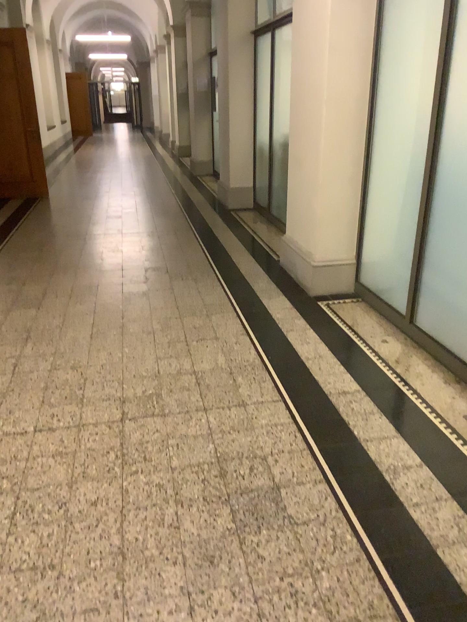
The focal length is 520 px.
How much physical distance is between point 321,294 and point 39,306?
2.15 meters

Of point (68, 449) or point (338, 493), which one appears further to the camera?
point (68, 449)

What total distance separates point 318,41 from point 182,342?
2.18 meters

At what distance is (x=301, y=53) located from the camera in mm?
3508

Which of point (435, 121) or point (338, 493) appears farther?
point (435, 121)

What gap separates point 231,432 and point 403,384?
1.02 meters

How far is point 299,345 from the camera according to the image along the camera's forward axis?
128 inches

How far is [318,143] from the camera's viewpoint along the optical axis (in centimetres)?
368

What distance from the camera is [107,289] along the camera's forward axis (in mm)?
4215

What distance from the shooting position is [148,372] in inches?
116

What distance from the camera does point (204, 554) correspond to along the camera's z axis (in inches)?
69.8

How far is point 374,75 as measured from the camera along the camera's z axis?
11.8ft

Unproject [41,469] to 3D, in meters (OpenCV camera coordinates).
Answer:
(-0.82, 0.68, 2.19)

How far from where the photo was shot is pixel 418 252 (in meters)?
3.15

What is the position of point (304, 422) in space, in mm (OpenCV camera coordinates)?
(332, 543, 2471)

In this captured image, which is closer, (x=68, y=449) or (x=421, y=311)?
(x=68, y=449)

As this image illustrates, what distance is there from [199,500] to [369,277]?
2.41 m

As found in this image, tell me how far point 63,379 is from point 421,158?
2389mm

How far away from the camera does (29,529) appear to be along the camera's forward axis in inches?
74.2

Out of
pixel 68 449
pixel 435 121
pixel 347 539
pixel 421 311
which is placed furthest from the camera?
pixel 421 311

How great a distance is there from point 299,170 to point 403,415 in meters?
2.11

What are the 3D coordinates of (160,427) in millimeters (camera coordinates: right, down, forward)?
(-351, 563, 2459)

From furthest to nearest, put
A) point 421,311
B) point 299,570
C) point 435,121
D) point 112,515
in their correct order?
point 421,311 > point 435,121 > point 112,515 > point 299,570
